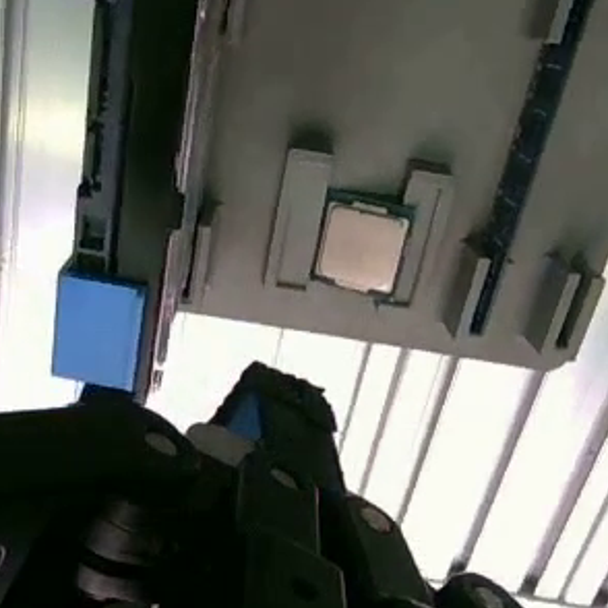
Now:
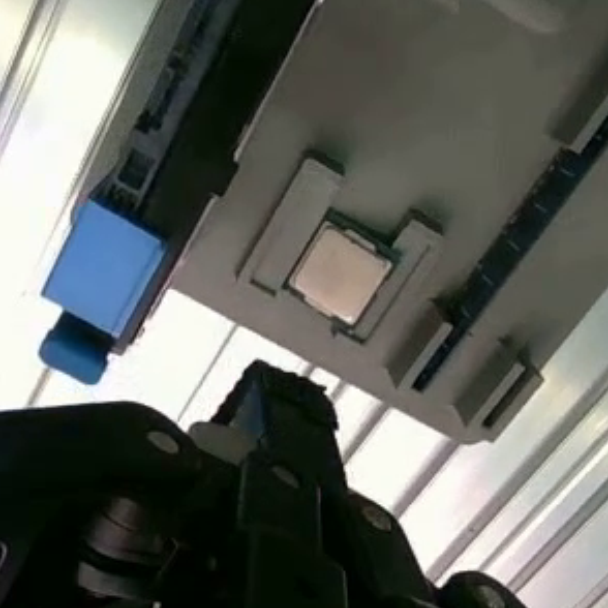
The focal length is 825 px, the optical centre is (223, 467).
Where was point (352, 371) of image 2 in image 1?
[407, 336]
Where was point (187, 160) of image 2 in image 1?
[136, 207]
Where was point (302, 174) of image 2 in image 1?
[291, 167]
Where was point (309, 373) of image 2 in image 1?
[366, 354]
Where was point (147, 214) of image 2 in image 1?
[119, 268]
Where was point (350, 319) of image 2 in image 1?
[386, 287]
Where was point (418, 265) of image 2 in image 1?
[436, 212]
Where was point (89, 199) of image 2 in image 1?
[63, 274]
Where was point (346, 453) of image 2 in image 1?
[432, 417]
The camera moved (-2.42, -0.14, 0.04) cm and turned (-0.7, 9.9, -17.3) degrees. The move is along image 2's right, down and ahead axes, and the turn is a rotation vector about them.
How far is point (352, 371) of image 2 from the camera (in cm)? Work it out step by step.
Same point in image 1: (407, 336)
Lens distortion: small
With the camera's turn undone = (407, 336) rotated by (0.7, -9.9, 17.3) degrees = (295, 368)
Disparity in x = 295 - 352 = -57 px
Pixels from centre = 295 - 223 = 72 px
Depth = (focal length · move right - pixels from centre · move ahead) / disparity = (825 · (-2.42) - 72 · 0.04) / (-57) = (-1996.5 - 2.88) / (-57) = -1999.38 / (-57) = 35.1 cm
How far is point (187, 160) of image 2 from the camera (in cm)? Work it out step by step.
Same point in image 1: (136, 207)
Lens distortion: small
With the camera's turn undone = (136, 207) rotated by (0.7, -9.9, 17.3) degrees = (76, 153)
Disparity in x = 76 - 187 = -111 px
Pixels from centre = 76 - 223 = -147 px
Depth = (focal length · move right - pixels from centre · move ahead) / disparity = (825 · (-2.42) - (-147) · 0.04) / (-111) = (-1996.5 - (-5.88)) / (-111) = -1990.62 / (-111) = 17.9 cm
